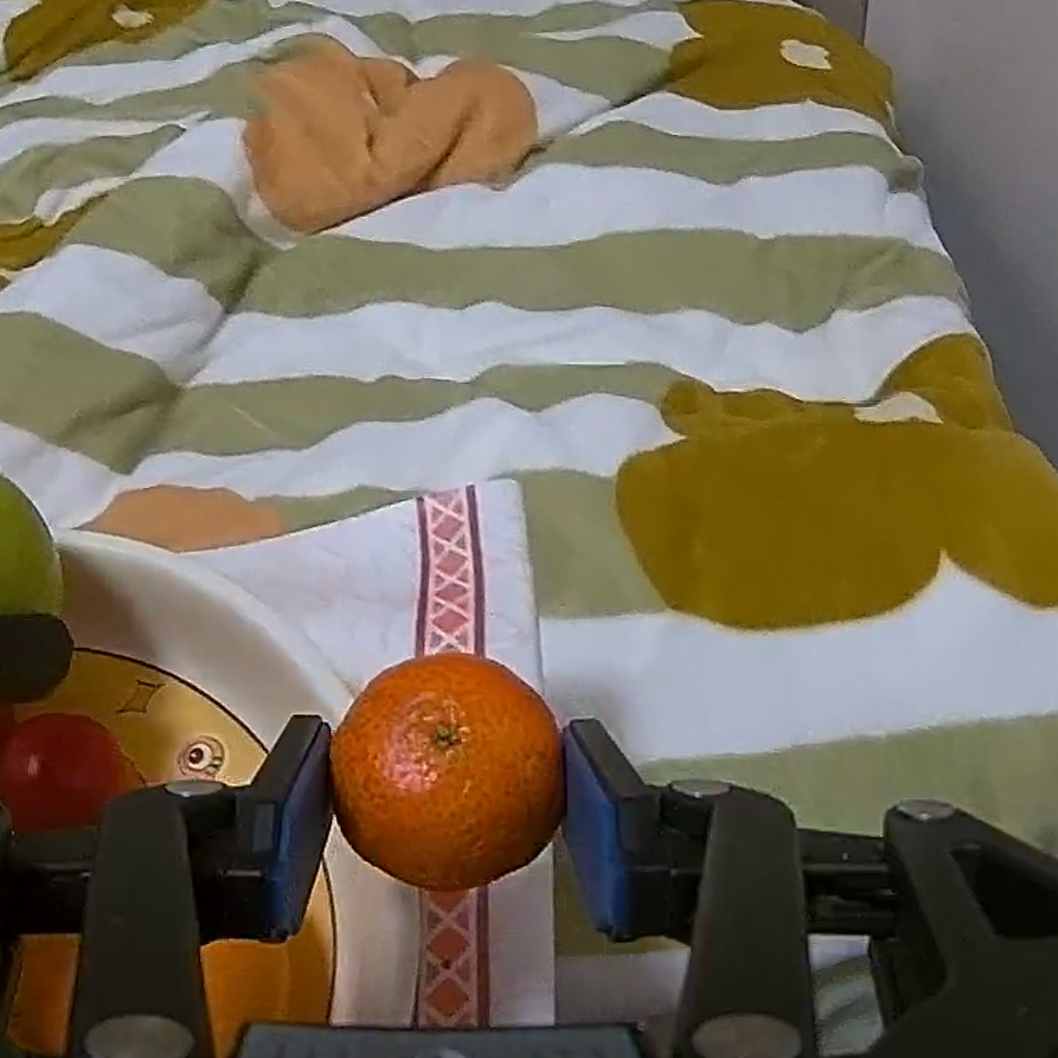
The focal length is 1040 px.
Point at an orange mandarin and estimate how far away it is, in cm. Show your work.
Position in the image: (446, 772)
Edges: (440, 652), (454, 894)
Apparent size = √((454 − 440)² + (894 − 652)²) = 242 px
True size ≈ 3.2 cm
Depth = focal length × true size / apparent size = 1040 × 3.2 / 242 = 13.8 cm
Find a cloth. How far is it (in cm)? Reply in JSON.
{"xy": [467, 547], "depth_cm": 29.1}
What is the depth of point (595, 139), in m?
0.727
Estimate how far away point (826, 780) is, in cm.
35.2
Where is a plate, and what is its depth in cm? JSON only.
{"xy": [203, 616], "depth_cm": 24.1}
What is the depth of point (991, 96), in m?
0.788
